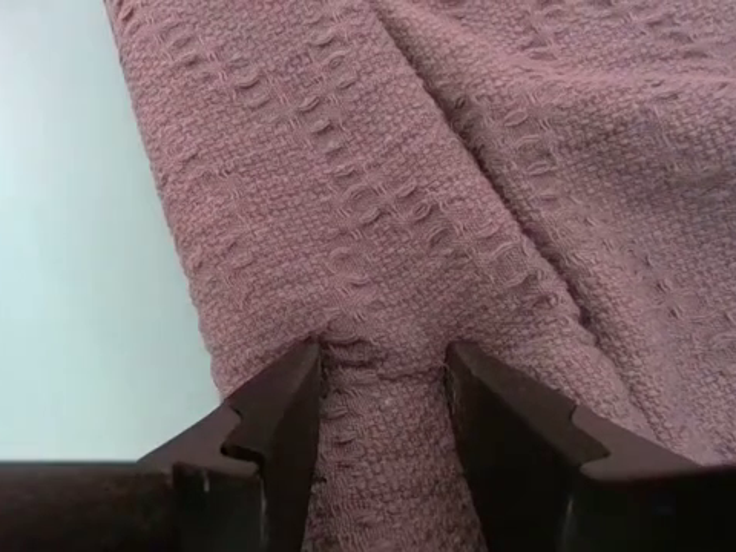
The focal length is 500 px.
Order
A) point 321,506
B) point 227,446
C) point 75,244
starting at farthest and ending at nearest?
point 75,244, point 321,506, point 227,446

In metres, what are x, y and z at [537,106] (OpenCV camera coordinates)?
(0.044, -0.045, 0.134)

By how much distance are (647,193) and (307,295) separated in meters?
0.09

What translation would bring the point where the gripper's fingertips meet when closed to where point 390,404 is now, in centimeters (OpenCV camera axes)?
(0.2, 1.0, 0.4)

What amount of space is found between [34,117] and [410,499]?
0.600ft

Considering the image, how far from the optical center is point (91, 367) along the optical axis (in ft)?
0.46

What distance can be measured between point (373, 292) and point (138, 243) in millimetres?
81

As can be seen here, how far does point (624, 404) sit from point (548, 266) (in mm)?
35

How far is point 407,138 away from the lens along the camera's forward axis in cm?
12.6

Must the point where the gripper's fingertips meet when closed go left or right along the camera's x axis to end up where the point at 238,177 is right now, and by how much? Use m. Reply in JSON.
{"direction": "left", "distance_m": 0.035}

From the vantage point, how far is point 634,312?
0.12 m

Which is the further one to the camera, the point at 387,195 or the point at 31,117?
the point at 31,117

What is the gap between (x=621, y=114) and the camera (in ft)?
0.44

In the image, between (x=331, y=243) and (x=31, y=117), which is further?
(x=31, y=117)

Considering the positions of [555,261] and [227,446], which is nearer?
[227,446]

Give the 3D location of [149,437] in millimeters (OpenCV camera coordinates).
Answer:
(-60, 44, 131)

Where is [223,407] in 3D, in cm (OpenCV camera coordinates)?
(-2.1, 1.9, 7.2)

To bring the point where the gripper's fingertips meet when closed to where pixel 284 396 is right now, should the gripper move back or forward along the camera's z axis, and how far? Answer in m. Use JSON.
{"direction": "back", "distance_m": 0.034}

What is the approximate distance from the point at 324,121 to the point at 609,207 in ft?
0.26

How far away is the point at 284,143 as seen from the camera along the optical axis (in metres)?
0.13

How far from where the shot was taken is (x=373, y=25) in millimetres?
136

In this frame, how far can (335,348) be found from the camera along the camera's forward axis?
0.374 feet

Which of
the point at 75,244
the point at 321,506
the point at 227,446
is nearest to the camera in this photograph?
the point at 227,446

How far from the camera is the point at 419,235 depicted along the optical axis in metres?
0.12

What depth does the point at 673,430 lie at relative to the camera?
0.381 ft

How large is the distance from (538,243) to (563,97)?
4.0cm

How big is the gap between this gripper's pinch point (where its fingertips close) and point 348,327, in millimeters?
11
